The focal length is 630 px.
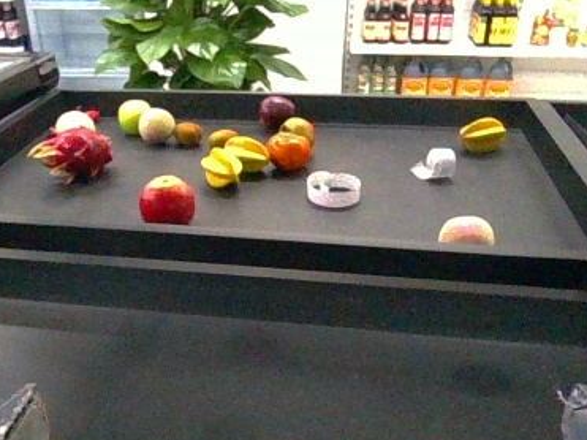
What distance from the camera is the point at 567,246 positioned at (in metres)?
1.034

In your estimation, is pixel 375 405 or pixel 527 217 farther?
pixel 527 217

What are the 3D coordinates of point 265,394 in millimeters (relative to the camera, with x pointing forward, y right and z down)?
(713, -33, 201)

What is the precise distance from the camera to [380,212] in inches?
44.55

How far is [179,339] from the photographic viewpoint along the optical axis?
0.797 metres

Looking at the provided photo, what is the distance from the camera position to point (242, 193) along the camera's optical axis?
119.9 cm

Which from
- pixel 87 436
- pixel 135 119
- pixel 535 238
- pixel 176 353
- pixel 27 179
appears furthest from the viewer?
pixel 135 119

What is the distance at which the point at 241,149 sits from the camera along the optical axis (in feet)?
4.235

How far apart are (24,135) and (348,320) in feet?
3.245

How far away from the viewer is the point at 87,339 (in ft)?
2.598

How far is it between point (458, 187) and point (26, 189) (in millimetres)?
838

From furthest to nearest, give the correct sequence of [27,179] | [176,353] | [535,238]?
[27,179] → [535,238] → [176,353]

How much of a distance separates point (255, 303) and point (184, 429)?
218 millimetres

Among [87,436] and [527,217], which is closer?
[87,436]

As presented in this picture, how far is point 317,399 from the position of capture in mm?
708

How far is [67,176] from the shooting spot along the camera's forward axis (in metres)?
1.248

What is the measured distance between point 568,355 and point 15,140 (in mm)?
1199

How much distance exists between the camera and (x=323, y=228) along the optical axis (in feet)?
3.535

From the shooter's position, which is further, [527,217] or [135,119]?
[135,119]

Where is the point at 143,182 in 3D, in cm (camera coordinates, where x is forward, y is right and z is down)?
(125.0, -30.2, -7.4)

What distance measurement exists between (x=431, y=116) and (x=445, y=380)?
0.908 meters

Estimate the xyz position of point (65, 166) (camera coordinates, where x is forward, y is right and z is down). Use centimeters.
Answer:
(123.3, -45.5, -10.6)

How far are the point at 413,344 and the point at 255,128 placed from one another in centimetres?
87.2
